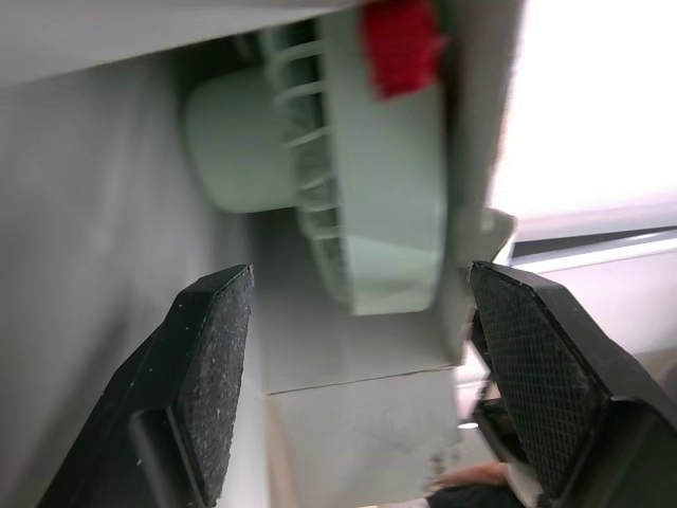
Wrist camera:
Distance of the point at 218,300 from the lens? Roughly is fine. 0.08 m
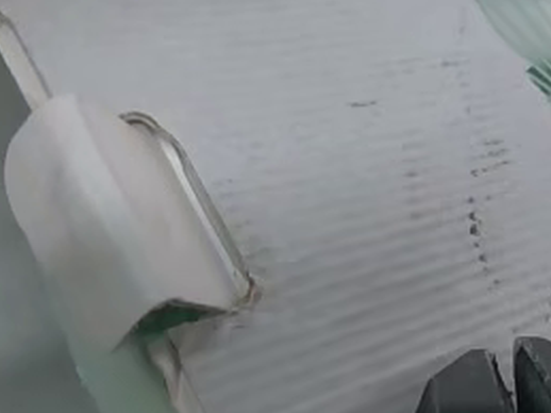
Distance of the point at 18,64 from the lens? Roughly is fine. 0.12 m
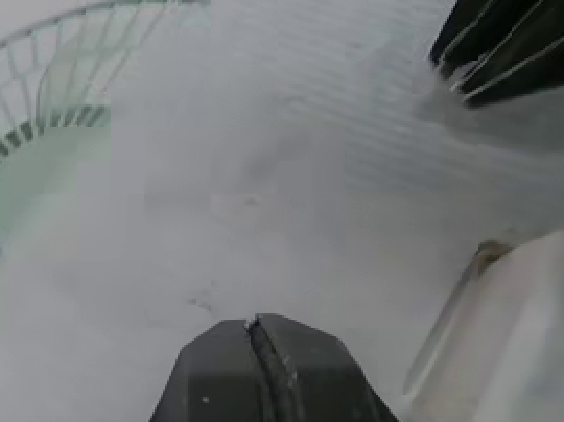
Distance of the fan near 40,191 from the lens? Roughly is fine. 0.15 m
